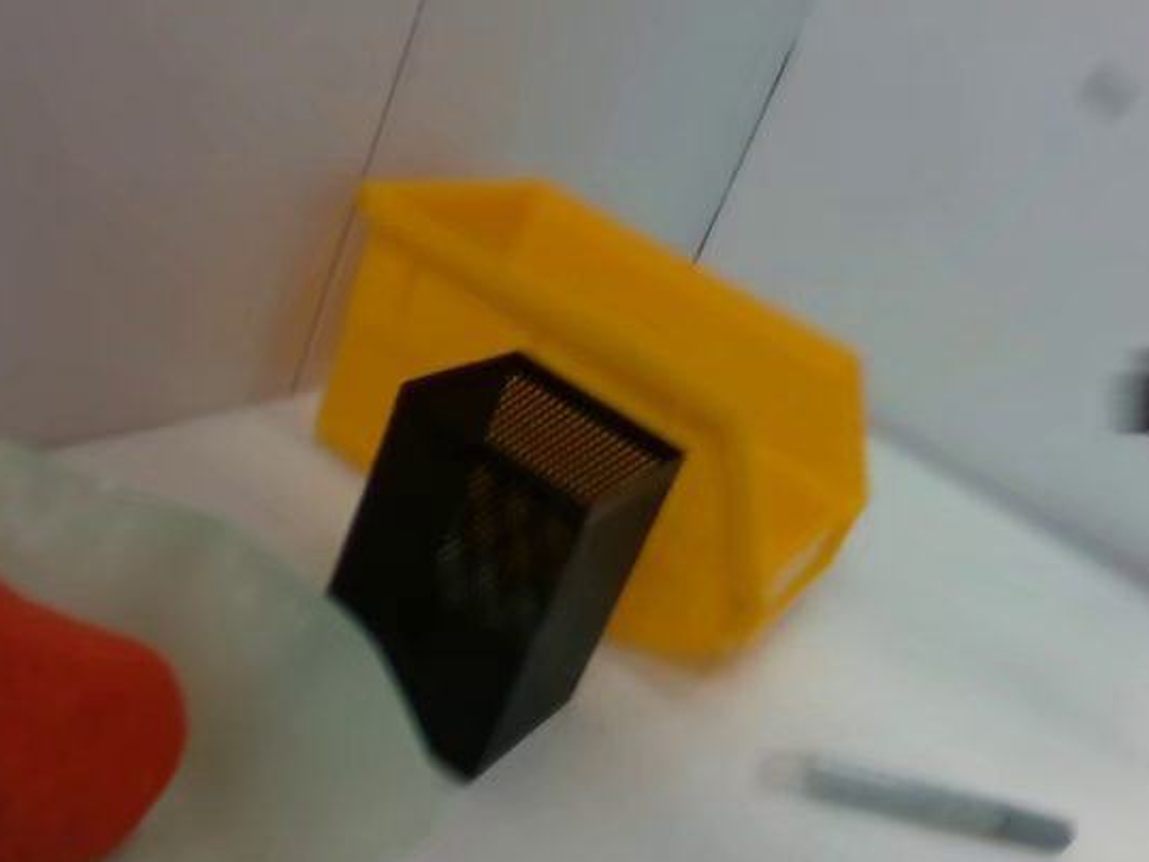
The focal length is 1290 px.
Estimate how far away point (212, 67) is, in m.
0.444
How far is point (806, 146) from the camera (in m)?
0.866
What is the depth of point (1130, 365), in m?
0.795
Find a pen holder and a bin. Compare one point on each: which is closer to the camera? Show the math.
Pen holder: pixel (514, 493), depth ≈ 37.8 cm
Bin: pixel (476, 269), depth ≈ 48.9 cm
Depths: 37.8 < 48.9
Closer: pen holder
